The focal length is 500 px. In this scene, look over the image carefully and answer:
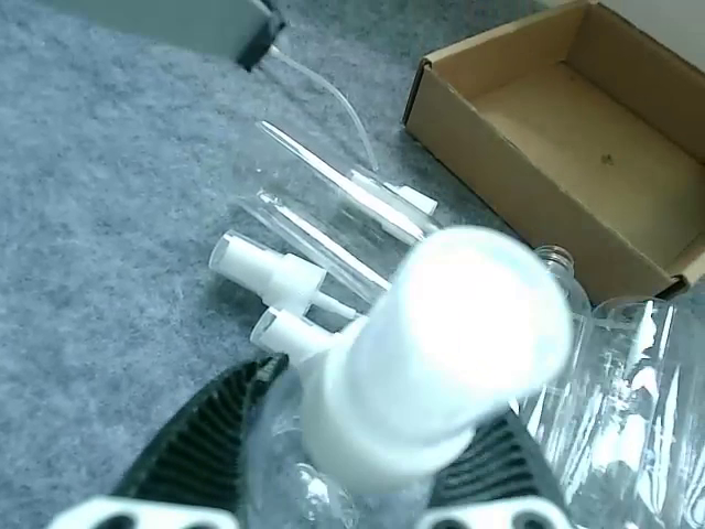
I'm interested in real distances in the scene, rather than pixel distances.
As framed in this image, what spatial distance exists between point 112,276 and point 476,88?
0.220 meters

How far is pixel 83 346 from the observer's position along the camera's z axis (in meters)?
0.179

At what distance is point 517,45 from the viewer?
0.293m

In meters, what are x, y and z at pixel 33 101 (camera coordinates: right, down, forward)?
(-0.158, -0.078, 0.237)

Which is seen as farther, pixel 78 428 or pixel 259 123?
pixel 259 123

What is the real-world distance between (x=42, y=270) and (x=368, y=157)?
0.155m

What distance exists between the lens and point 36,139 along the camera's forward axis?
22.5 cm

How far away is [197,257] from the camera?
0.208 m

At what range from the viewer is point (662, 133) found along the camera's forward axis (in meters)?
0.319

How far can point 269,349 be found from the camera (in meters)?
0.181

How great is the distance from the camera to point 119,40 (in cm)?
27.4

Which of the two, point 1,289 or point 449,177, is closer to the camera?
point 1,289

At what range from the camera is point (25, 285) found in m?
0.187

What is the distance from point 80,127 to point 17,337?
108 millimetres

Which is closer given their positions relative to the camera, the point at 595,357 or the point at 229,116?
the point at 595,357

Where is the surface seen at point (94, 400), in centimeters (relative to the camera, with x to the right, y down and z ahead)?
(-9.2, 4.6, 17.0)

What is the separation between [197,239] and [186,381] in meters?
0.063

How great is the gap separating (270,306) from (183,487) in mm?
104

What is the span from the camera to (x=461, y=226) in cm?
24.5

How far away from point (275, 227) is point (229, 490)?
150 millimetres

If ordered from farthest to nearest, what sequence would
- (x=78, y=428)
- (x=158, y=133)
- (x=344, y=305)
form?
1. (x=158, y=133)
2. (x=344, y=305)
3. (x=78, y=428)

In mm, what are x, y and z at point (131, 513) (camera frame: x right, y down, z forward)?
(-33, 35, 70)

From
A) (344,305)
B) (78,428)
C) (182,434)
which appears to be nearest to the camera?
(182,434)
